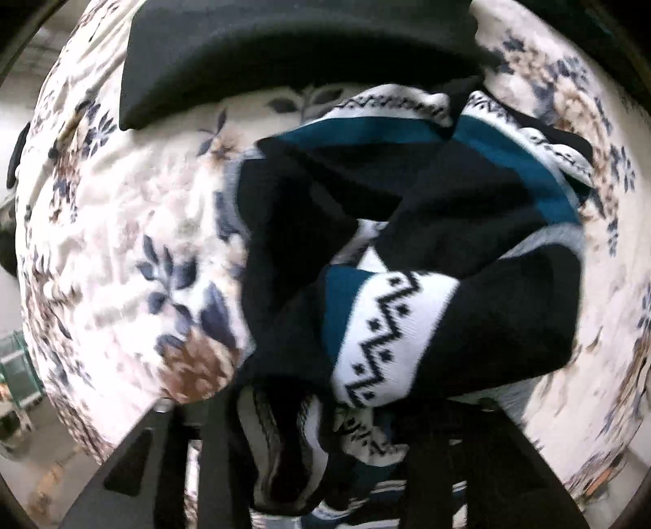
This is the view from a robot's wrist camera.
range to the surface at (315, 123)	13.5 cm
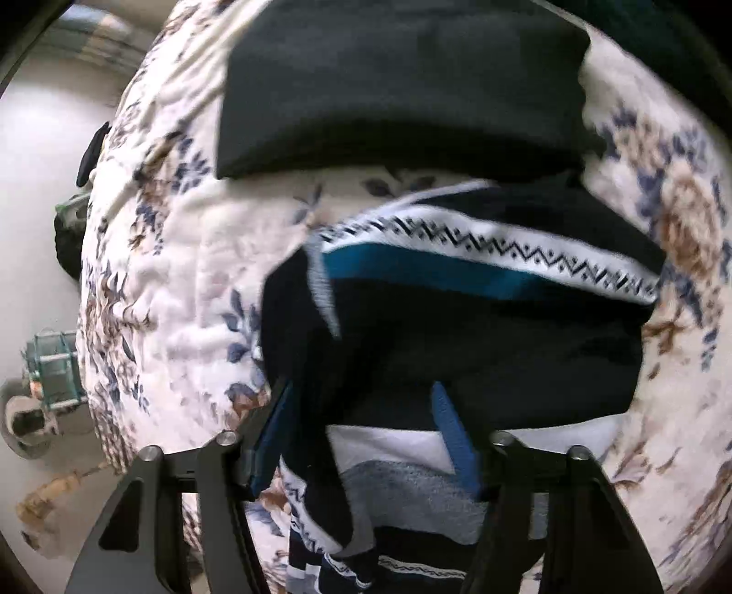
range to the surface at (139, 322)	29.9 cm
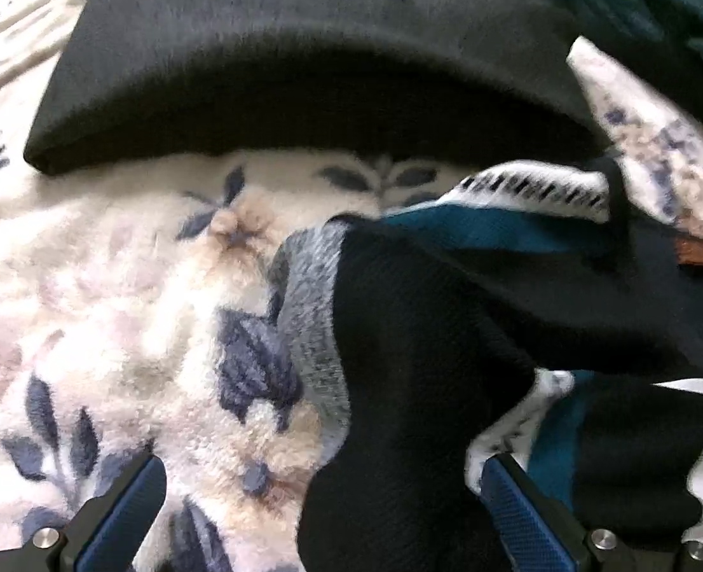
range to the surface at (92, 308)	11.4 cm
